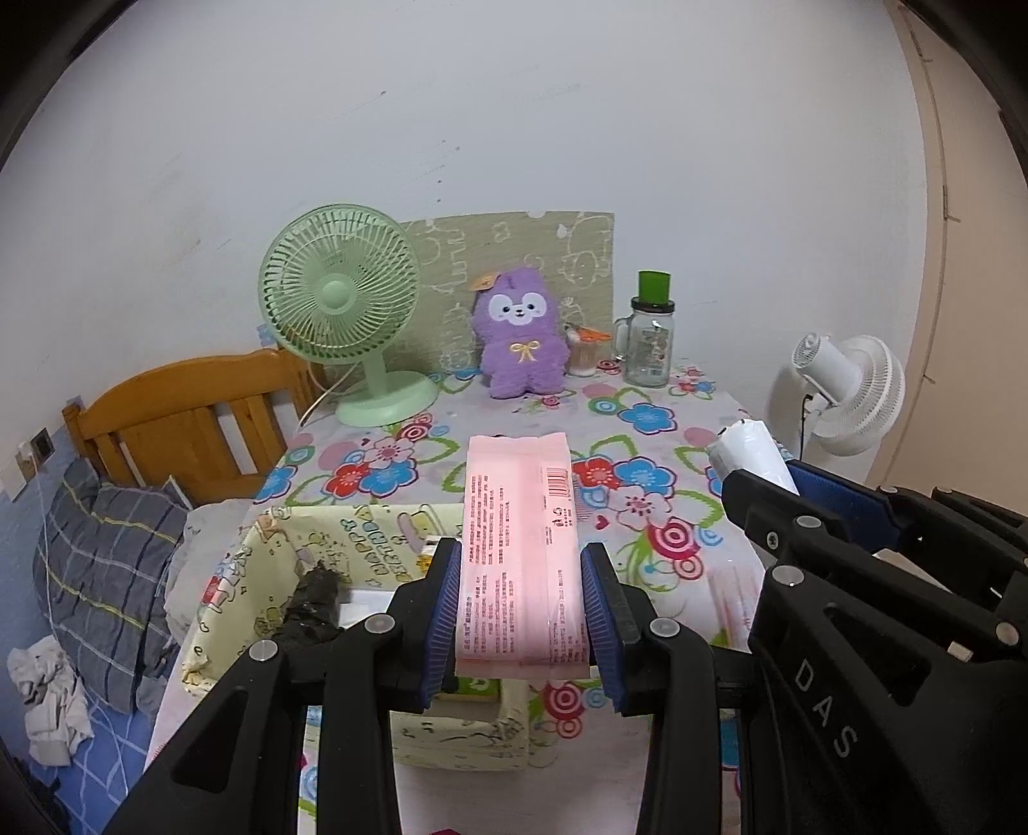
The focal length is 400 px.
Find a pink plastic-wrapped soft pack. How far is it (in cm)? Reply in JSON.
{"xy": [519, 616], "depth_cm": 11.0}
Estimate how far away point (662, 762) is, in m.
0.043
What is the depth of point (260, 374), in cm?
63.7
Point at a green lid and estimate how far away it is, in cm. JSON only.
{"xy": [655, 285], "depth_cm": 54.0}
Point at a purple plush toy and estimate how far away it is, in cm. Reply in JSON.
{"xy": [526, 352], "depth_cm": 58.2}
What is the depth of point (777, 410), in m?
0.856
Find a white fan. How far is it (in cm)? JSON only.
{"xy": [843, 419], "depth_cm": 61.9}
